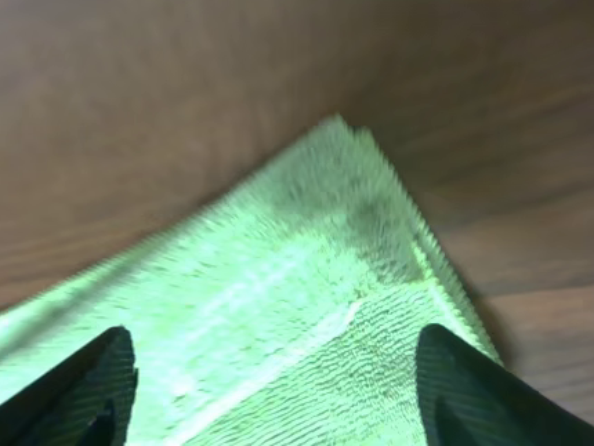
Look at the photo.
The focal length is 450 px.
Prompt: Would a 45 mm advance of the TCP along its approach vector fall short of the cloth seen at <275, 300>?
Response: Yep.

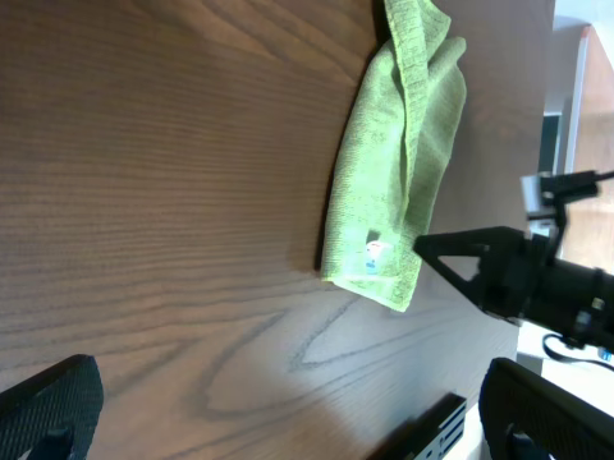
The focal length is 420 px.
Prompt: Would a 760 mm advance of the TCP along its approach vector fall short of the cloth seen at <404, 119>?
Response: Nope.

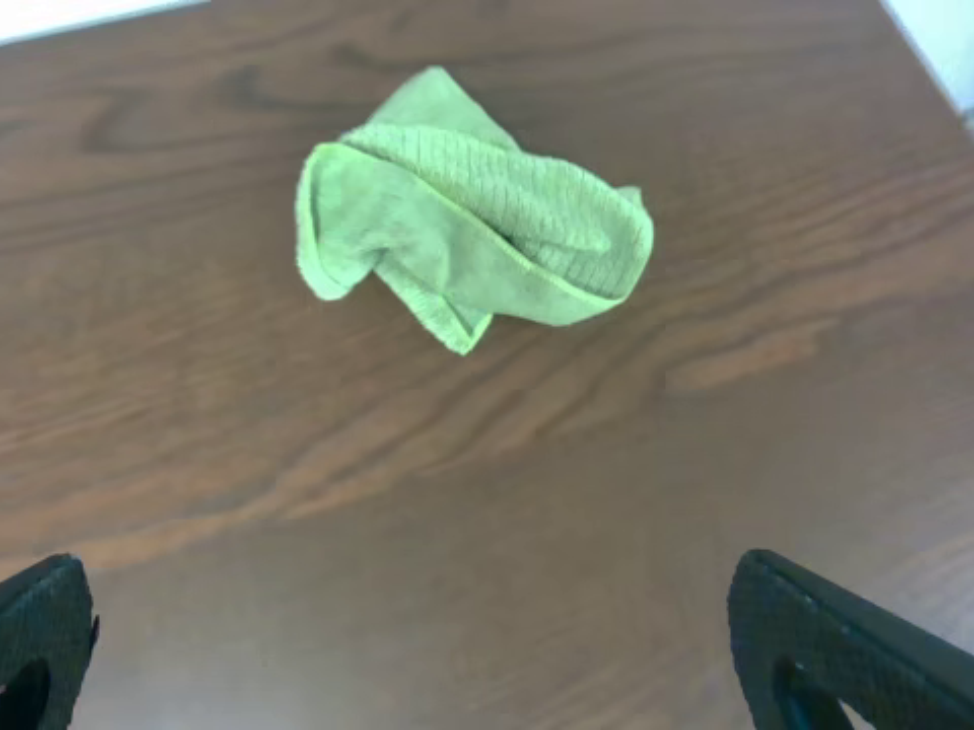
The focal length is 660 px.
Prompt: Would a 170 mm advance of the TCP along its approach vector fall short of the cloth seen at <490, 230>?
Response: Yep.

